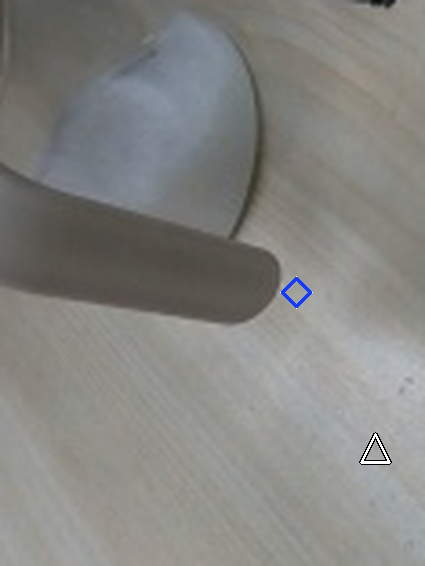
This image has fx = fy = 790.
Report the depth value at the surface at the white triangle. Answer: 6.7in
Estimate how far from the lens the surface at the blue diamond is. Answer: 7.4in
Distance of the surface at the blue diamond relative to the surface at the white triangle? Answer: 1.6in
